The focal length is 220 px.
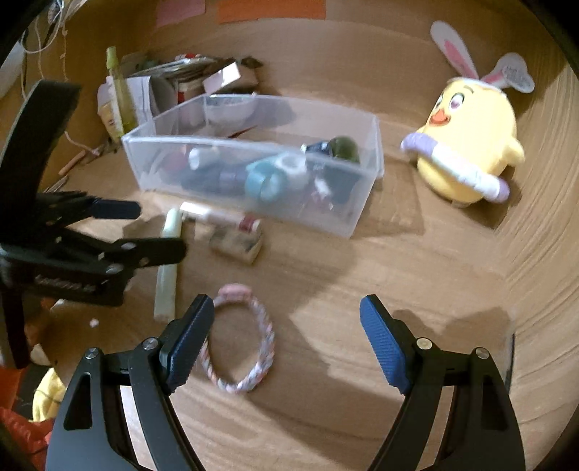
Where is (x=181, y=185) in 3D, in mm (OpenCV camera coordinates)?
(-111, -59, 216)

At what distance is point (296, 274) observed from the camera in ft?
0.560

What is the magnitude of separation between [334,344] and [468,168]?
212 mm

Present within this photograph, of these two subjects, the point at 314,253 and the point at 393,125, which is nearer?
the point at 314,253

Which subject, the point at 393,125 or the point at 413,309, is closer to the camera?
the point at 413,309

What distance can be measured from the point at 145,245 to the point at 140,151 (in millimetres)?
143

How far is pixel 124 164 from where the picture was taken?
293 millimetres

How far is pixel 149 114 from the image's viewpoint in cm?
28.1

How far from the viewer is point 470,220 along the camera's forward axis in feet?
0.743

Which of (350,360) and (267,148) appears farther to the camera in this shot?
(267,148)

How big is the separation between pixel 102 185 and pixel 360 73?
45.1 cm

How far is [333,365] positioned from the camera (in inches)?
4.93

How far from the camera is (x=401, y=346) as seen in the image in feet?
0.225

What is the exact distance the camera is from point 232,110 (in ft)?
0.946

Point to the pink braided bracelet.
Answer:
[240,341]

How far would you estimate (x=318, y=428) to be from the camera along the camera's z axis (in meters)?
0.097

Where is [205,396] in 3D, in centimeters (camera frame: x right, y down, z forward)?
(-5.0, 9.6, 10.7)

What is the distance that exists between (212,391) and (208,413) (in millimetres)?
16
